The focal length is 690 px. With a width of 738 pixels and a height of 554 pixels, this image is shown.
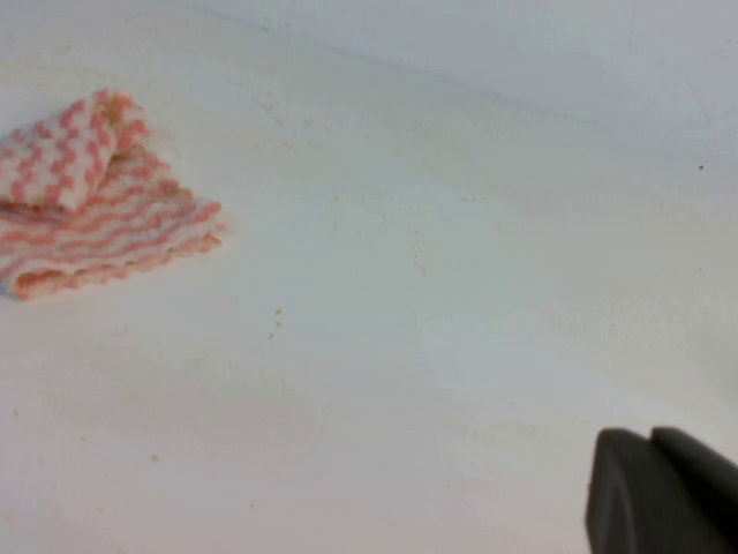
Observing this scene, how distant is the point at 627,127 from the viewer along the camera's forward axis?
0.53m

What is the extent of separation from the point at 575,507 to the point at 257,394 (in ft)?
0.43

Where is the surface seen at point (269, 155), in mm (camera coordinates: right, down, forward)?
(-52, -76, 405)

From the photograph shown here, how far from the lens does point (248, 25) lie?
0.52 metres

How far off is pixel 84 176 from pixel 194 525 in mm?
166

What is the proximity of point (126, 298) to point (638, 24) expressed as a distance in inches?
15.58

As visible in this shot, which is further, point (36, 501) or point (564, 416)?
point (564, 416)

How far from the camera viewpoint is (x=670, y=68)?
502 millimetres

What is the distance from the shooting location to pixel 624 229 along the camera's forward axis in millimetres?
429

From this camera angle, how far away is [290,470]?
0.25 m

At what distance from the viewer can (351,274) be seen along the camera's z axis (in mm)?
341

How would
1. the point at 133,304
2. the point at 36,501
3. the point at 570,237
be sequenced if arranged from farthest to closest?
the point at 570,237
the point at 133,304
the point at 36,501

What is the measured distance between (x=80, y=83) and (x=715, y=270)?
0.39 metres

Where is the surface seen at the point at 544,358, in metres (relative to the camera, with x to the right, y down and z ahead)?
(0.087, 0.034, 0.328)

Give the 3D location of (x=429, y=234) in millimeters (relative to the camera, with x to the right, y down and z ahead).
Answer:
(38, -28, 380)

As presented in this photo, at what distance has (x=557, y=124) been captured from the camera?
1.701 ft

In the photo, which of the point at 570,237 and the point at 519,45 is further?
the point at 519,45

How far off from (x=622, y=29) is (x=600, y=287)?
0.22 metres

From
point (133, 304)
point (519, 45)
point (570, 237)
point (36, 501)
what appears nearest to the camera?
point (36, 501)

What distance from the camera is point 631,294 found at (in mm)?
380

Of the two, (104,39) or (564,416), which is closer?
(564,416)

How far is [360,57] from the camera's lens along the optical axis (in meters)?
0.53

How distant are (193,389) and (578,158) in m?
0.33
